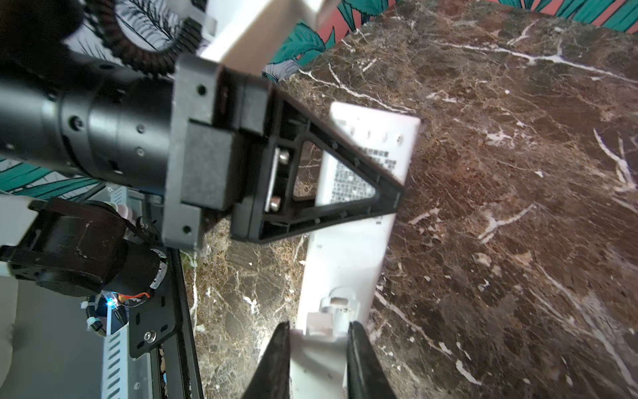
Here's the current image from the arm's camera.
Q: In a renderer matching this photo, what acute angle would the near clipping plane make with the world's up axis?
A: 55 degrees
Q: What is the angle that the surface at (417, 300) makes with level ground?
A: 0 degrees
